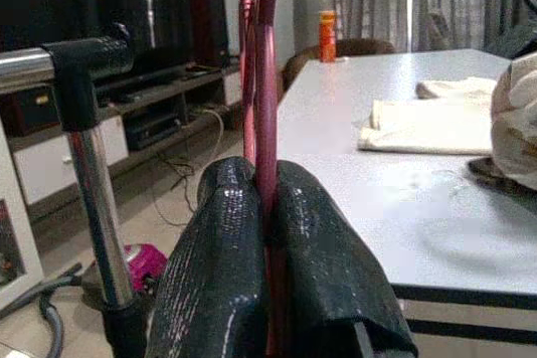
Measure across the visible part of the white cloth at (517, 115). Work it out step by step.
Real size ≈ 13.5 cm
Endpoints: (517, 59), (517, 181)
Size in the image = 181 - 59 = 122 px
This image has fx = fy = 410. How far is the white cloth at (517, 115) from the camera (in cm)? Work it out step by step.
Depth = focal length × real size / size in the image = 410 × 13.5 / 122 = 45.4 cm
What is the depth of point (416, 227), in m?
0.412
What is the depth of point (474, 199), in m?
0.456
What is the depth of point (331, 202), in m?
0.075
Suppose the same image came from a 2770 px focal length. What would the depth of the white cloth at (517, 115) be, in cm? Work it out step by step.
Depth = focal length × real size / size in the image = 2770 × 13.5 / 122 = 306.5 cm
